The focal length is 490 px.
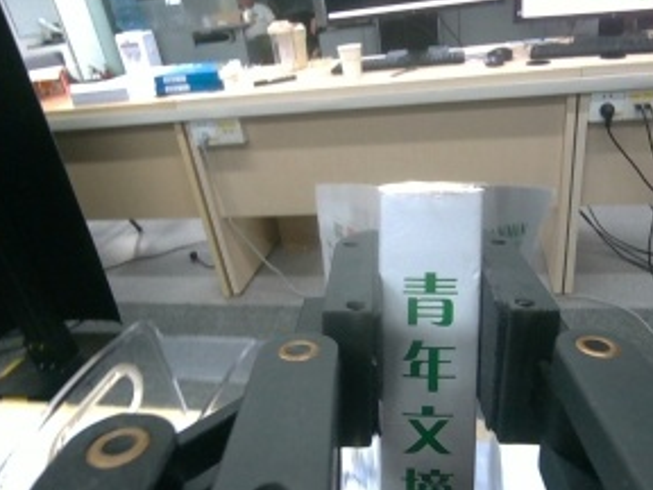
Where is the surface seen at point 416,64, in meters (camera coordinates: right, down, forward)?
(0.283, -0.566, 1.514)

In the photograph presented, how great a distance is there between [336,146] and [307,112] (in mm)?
130

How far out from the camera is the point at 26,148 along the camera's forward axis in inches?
53.33

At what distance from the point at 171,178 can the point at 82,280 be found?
414 mm

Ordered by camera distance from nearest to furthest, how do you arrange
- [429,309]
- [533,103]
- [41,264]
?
[429,309] → [533,103] → [41,264]

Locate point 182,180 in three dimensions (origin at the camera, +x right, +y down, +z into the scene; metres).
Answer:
(-0.470, -0.215, 1.682)

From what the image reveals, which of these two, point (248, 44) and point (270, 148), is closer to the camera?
point (270, 148)

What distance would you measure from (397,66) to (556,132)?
0.529 m

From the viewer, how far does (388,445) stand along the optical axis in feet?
0.301

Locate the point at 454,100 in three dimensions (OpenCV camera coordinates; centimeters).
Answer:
(35.5, -39.7, 132.2)

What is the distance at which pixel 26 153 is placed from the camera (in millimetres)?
1359

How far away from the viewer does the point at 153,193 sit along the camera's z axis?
5.693ft

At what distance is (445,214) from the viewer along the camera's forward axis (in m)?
0.085

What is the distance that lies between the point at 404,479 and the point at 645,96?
1.431 metres

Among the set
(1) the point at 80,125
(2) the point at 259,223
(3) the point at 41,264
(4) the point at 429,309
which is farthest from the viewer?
(2) the point at 259,223

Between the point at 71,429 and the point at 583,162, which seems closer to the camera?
the point at 71,429

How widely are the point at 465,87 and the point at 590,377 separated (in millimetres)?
1346

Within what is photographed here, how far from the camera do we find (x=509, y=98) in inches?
50.59

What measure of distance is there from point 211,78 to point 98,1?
3797mm

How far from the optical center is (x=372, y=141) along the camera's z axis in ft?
4.710

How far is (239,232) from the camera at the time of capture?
6.001 ft

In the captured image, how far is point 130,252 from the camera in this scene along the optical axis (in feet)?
7.664

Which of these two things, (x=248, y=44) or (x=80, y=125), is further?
(x=248, y=44)
